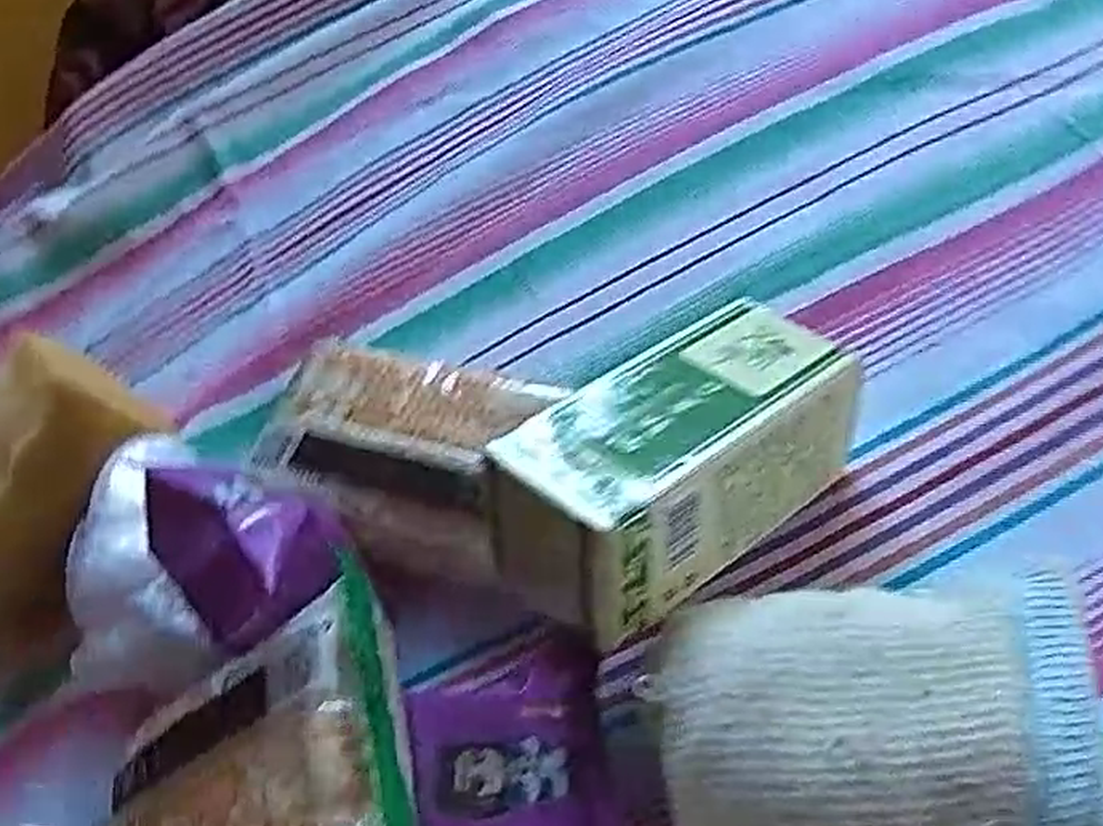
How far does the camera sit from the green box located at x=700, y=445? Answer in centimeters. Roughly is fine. Close to 16 centimeters.
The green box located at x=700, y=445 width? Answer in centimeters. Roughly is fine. Just about 4 centimeters.
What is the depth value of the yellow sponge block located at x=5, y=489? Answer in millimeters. Somewhere near 249 millimeters.
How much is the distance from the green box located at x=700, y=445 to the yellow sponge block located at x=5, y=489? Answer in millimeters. Looks like 190 millimeters.
